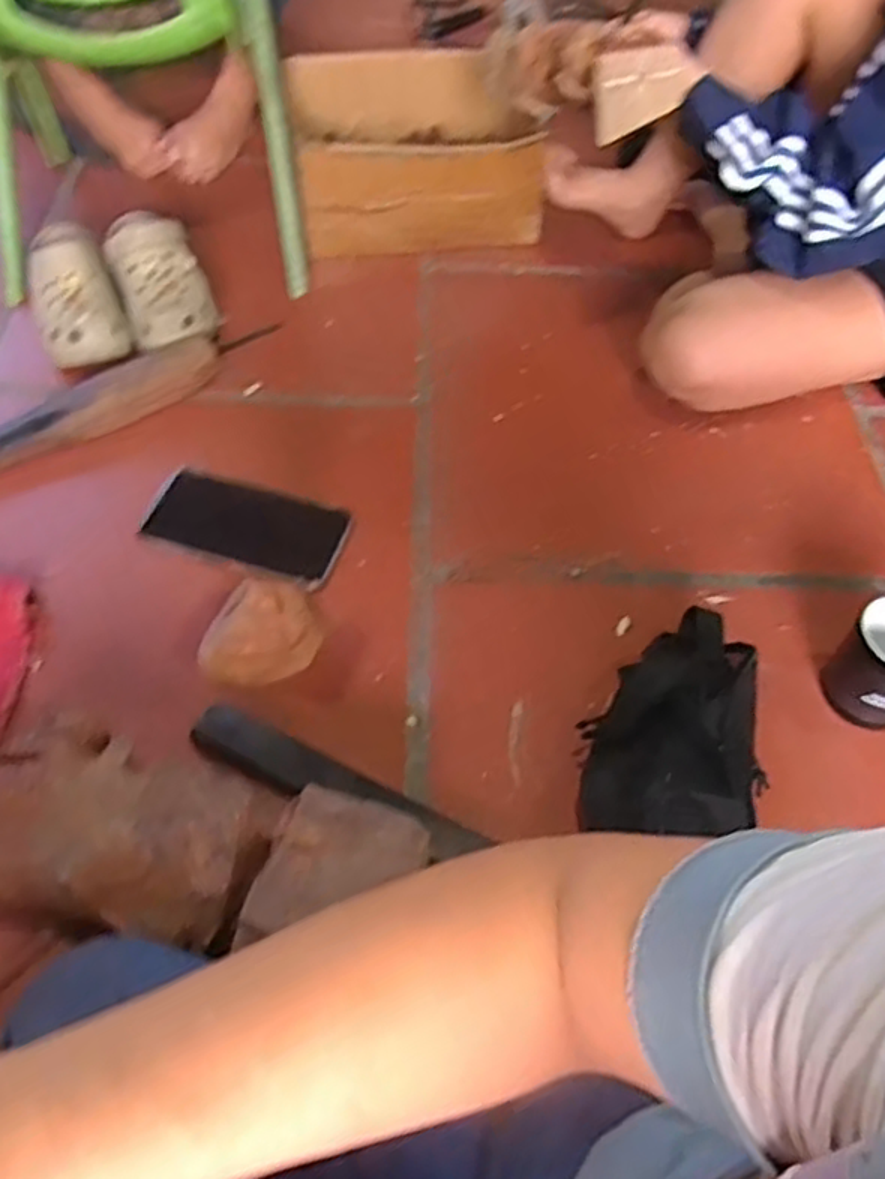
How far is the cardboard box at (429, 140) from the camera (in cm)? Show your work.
Edges: (295, 147), (545, 147)
Real size ≈ 33.1 cm
Size in pixels = 545 − 295 = 250 px
Focal length ≈ 870 px
Depth = focal length × real size / size in pixels = 870 × 33.1 / 250 = 115.2 cm
